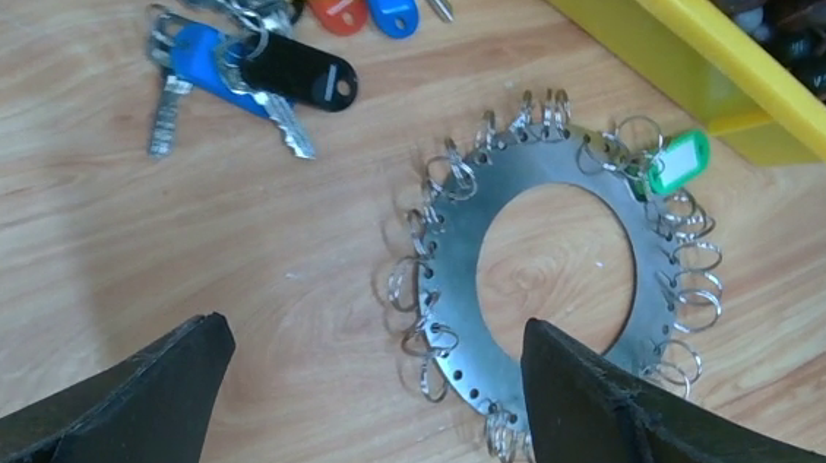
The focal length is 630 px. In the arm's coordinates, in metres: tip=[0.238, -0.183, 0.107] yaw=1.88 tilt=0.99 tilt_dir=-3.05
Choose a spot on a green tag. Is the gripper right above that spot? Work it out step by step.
Green tag: at (683, 159)
Where the gripper would land: (284, 315)
Error right in the image: about 0.190 m
Error up in the image: about 0.075 m
Image right, in the arm's axes = (cos(yaw), sin(yaw)) = (cos(1.88), sin(1.88)) = (-0.304, 0.953)
Image up, in the arm's axes = (-sin(yaw), cos(yaw)) = (-0.953, -0.304)
Move = error right * image right + error up * image up = 0.190 * (-0.304, 0.953) + 0.075 * (-0.953, -0.304) = (-0.129, 0.158) m
Goal = tip + move = (0.238, -0.183) + (-0.129, 0.158) = (0.109, -0.025) m
Distance to move = sqrt((-0.129)^2 + 0.158^2) = 0.204 m
Lined up (within 0.02 m)? 0.204 >= 0.02, so no
